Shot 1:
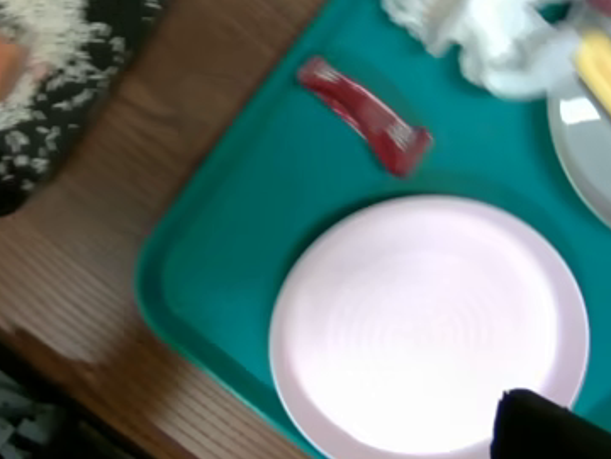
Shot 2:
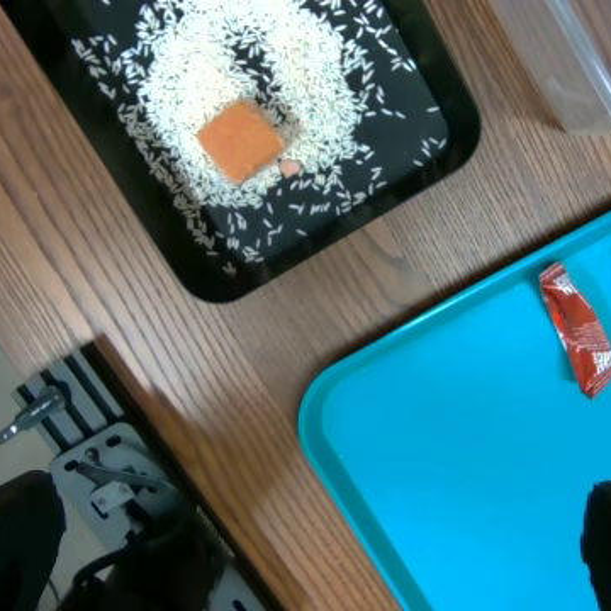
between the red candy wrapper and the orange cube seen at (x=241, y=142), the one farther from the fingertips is the red candy wrapper.
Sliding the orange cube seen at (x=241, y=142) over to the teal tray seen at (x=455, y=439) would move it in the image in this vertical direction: down.
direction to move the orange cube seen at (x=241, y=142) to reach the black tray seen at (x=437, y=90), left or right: right
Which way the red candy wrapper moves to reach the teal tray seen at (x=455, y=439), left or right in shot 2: left.
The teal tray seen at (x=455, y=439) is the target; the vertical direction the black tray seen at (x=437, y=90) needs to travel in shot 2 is down.
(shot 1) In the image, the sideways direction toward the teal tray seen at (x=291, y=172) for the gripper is right.
